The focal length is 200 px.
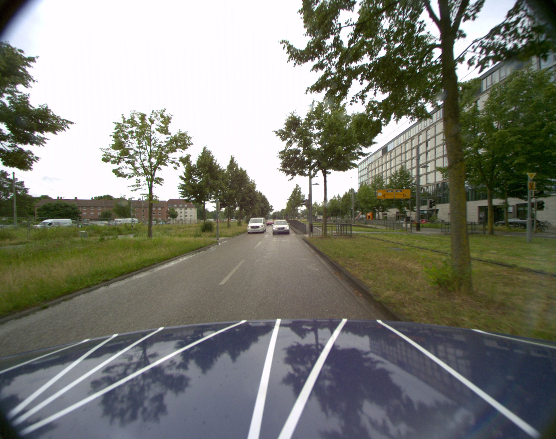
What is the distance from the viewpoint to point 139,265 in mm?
6943

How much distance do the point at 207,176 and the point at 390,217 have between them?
2714 inches

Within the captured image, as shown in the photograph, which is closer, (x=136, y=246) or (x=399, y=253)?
(x=399, y=253)

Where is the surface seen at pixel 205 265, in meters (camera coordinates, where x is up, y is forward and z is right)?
(-1.67, 7.48, -2.82)

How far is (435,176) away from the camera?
4936cm

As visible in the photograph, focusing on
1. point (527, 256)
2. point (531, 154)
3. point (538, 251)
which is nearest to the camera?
point (527, 256)

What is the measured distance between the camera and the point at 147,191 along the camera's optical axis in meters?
13.1

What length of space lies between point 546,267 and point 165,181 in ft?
65.5

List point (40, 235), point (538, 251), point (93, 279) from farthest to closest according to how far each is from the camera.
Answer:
point (40, 235) → point (538, 251) → point (93, 279)

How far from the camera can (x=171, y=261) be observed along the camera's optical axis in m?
8.25

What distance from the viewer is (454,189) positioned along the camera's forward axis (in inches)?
125

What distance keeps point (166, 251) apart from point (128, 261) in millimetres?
2259

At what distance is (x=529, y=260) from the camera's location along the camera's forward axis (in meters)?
6.46

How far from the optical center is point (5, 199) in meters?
55.2

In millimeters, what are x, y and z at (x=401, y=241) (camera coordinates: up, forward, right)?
(-1203, 12081, 7572)

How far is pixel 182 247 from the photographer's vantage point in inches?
431

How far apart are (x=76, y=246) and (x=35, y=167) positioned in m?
7.27

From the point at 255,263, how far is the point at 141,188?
1034cm

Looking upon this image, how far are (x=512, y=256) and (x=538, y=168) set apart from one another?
9.65 metres

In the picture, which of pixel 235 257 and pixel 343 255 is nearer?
pixel 343 255

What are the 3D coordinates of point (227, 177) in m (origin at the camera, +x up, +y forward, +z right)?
(6.89, 30.73, -8.08)

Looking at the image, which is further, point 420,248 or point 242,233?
point 242,233

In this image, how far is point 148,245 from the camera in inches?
456
